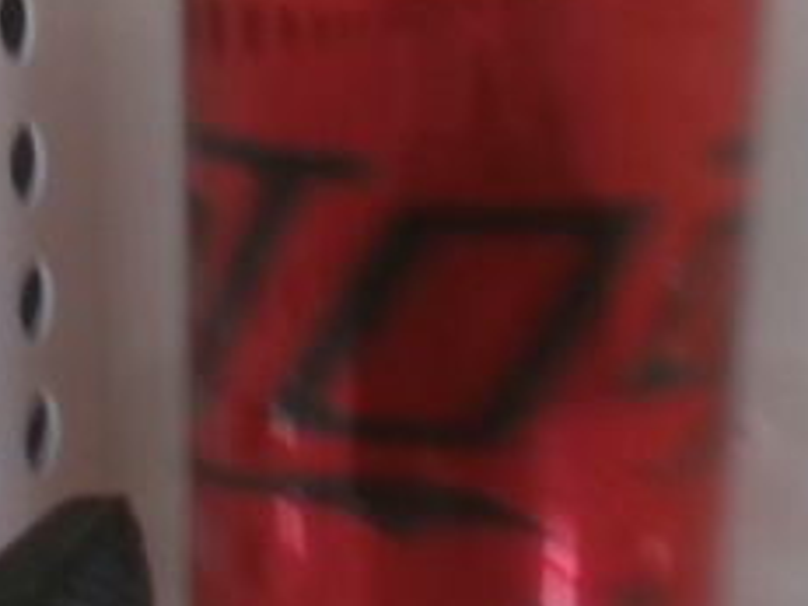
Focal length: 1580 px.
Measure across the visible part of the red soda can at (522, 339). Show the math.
Actual size ≈ 5.6 cm
Edge pixels: (194, 339), (729, 339)
Size in pixels = 729 - 194 = 535 px
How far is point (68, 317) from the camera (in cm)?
19.7
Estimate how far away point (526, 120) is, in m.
0.149
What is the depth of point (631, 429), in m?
0.159
